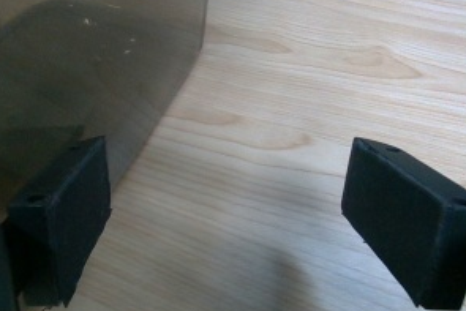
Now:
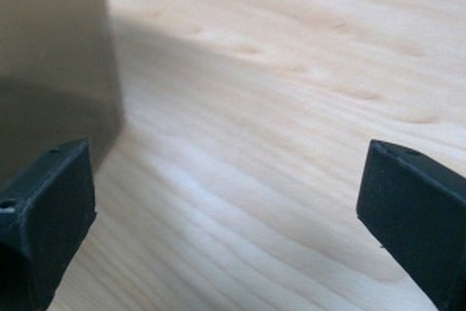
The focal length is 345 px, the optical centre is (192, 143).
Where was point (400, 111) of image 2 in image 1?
[267, 134]
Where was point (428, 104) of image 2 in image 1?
[301, 118]
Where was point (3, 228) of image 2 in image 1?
on the gripper
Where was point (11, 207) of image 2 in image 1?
on the gripper
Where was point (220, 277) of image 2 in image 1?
out of view
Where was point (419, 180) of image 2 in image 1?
on the gripper
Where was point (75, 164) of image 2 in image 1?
on the gripper
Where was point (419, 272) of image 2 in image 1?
on the gripper
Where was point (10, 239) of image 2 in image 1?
on the gripper
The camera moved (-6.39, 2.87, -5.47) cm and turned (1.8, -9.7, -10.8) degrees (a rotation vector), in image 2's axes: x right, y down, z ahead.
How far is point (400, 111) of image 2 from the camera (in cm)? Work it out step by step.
Same point in image 1: (267, 134)
Lens distortion: small
Corrected for the turn = (267, 134) rotated by (-1.8, 9.7, 10.8) degrees = (330, 165)
Disparity in x = 330 - 400 = -70 px
Pixels from centre = 330 - 192 = 138 px
Depth = (focal length × move right - pixels from centre × move ahead) / disparity = (345 × (-6.39) - 138 × (-5.47)) / (-70) = (-2204.55 - (-754.86)) / (-70) = -1449.69 / (-70) = 20.7 cm
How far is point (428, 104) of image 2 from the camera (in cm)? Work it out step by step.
Same point in image 1: (301, 118)
Lens distortion: small
Corrected for the turn = (301, 118) rotated by (-1.8, 9.7, 10.8) degrees = (371, 156)
Disparity in x = 371 - 428 = -57 px
Pixels from centre = 371 - 192 = 179 px
Depth = (focal length × move right - pixels from centre × move ahead) / disparity = (345 × (-6.39) - 179 × (-5.47)) / (-57) = (-2204.55 - (-979.13)) / (-57) = -1225.42 / (-57) = 21.5 cm
